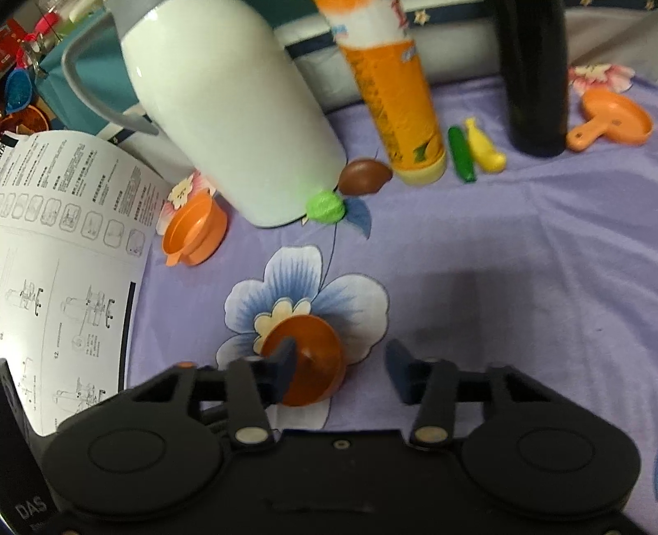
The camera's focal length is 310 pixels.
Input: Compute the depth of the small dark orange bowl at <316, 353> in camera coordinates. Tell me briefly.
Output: That's 8.3 inches.
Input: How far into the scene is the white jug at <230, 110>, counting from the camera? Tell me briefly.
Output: It's 8.3 inches away.
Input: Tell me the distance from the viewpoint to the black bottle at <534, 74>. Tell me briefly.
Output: Roughly 6.5 inches.
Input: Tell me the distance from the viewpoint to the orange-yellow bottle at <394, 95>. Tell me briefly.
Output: I'd estimate 7.4 inches.
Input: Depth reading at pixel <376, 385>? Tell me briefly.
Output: Approximately 8.0 inches.
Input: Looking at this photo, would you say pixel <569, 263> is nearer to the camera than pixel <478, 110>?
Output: Yep.
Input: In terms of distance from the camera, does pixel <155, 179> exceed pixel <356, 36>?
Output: Yep.
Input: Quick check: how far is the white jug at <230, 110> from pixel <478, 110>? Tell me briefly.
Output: 10.0 inches or so.
